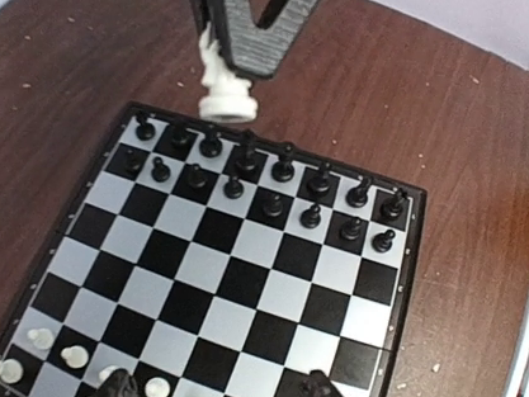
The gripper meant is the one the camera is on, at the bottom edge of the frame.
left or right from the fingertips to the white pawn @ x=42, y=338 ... left
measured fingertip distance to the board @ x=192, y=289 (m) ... 0.209
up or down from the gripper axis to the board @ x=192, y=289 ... down
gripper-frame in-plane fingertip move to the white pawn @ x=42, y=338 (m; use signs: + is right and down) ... -0.127, 0.140
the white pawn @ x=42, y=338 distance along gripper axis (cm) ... 13.9
